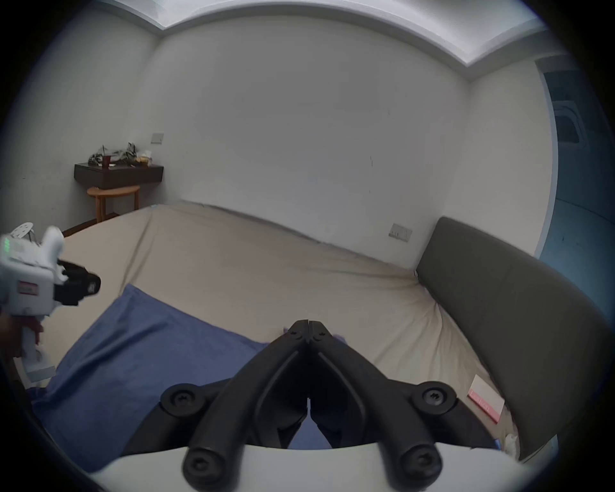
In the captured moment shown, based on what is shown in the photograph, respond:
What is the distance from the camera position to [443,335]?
0.60 metres

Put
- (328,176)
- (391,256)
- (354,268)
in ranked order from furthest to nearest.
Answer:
(391,256), (328,176), (354,268)

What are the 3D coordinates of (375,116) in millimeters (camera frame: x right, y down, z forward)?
(468, -889, 981)

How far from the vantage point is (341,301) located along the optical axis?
2.242 feet

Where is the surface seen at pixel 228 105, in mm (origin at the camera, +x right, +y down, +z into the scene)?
(-583, -1048, 1005)

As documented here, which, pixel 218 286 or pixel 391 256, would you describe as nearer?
pixel 218 286

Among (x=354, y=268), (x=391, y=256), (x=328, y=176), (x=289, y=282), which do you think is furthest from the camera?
(x=391, y=256)

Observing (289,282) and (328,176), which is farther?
(328,176)

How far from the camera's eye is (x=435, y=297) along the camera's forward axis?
0.95 m

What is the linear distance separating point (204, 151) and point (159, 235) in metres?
0.81

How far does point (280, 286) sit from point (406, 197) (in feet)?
3.51

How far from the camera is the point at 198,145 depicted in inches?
43.98

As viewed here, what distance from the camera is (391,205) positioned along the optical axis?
118.3 cm

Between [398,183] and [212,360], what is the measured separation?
1.36 m

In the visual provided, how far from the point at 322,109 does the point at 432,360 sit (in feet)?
4.82

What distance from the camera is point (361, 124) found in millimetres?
1013

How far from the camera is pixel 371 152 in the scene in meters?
1.07

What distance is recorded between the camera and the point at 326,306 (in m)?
0.63

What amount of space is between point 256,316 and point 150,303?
31.3 centimetres

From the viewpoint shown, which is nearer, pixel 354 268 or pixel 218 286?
pixel 218 286

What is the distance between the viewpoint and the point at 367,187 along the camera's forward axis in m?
1.16

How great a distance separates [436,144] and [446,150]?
9.5cm

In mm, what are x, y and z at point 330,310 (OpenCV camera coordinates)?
(81, 225, 613)
